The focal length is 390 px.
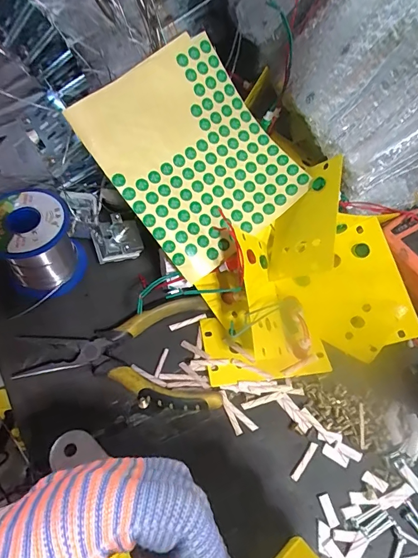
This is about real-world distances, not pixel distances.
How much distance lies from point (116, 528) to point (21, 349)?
0.634ft

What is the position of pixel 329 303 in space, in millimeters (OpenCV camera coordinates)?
(95, 20, 307)

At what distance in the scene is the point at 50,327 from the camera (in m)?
0.311

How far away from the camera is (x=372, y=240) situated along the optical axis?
0.302 m

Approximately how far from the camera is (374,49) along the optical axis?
26.6 centimetres

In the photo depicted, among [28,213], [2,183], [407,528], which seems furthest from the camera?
[2,183]

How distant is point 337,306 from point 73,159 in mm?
252

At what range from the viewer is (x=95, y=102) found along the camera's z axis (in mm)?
274

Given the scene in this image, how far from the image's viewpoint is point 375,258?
0.983ft

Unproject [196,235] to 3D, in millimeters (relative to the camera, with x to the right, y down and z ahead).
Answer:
(-10, -33, 299)

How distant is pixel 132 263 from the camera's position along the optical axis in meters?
0.359

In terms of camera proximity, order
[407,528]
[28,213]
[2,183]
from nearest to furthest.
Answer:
[407,528] → [28,213] → [2,183]

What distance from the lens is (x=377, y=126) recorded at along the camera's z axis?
0.998 ft

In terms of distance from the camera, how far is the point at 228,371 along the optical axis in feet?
0.971

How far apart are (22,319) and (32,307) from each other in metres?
0.012

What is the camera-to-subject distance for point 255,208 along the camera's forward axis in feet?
1.033

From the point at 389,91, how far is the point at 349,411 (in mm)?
237

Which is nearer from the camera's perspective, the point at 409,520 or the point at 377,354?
the point at 409,520

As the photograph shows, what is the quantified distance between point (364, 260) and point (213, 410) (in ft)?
0.529

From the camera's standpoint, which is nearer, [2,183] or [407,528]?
[407,528]

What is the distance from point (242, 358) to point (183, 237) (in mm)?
104

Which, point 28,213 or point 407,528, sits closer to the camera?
point 407,528

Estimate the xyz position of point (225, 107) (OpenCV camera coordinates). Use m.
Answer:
(0.014, -0.141, 0.319)
